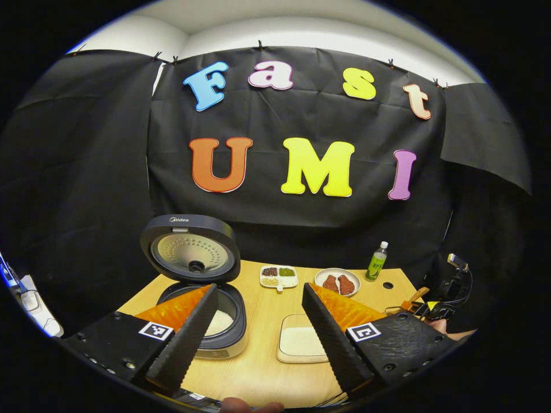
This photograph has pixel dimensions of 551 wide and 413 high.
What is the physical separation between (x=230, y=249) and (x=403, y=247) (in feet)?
2.870

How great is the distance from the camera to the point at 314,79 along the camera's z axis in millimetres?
655

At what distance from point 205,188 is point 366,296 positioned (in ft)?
2.818

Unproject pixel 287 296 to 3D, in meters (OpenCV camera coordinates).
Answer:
(0.043, 0.343, 0.549)

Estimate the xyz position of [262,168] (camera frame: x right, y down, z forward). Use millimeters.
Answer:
(-56, -192, 793)

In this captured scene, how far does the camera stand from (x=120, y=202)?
2.029 ft

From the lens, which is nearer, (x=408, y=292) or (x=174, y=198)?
(x=408, y=292)

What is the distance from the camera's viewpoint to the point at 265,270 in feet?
2.242

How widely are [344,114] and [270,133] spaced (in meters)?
0.355

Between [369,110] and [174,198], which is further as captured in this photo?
[174,198]

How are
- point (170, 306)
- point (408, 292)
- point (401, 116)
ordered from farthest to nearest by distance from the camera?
1. point (401, 116)
2. point (408, 292)
3. point (170, 306)

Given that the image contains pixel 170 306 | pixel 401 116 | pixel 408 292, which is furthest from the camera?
pixel 401 116

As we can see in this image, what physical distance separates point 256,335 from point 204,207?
67.3 centimetres

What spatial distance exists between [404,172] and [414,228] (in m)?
0.320

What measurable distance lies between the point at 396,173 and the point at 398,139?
0.200m

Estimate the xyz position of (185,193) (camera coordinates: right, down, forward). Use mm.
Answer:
(-441, -77, 817)

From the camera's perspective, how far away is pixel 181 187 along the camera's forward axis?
0.812 metres

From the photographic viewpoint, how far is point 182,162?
0.789m

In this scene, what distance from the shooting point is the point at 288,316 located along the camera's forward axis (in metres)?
0.450

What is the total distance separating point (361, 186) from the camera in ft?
2.522

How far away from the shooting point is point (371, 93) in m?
0.637

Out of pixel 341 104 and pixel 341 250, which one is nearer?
pixel 341 104

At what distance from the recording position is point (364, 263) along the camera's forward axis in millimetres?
831
